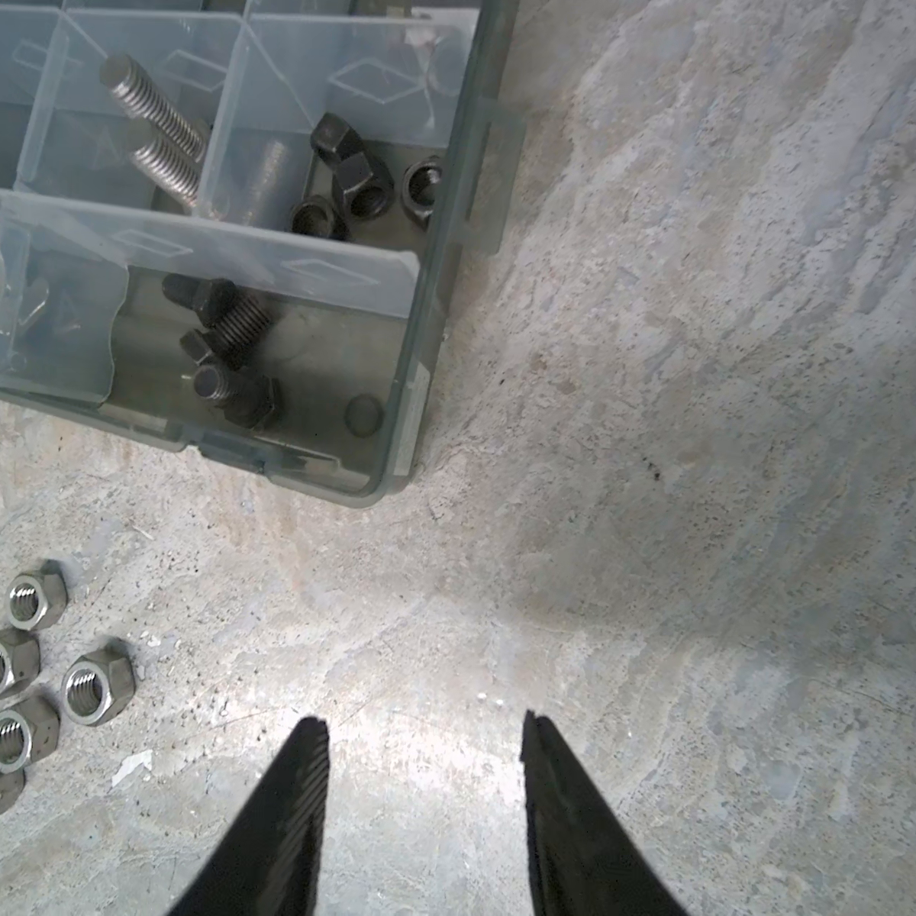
Suppose a hand presses on the camera-view right side of the silver screw @ 127,81 and shoves it sideways; will the silver screw @ 127,81 go toward the gripper or away from the gripper?
away from the gripper

If this photo were printed on thin paper and viewed through the back against a light, would the silver screw @ 127,81 appear to the left or right of the black nut @ 361,176?
right

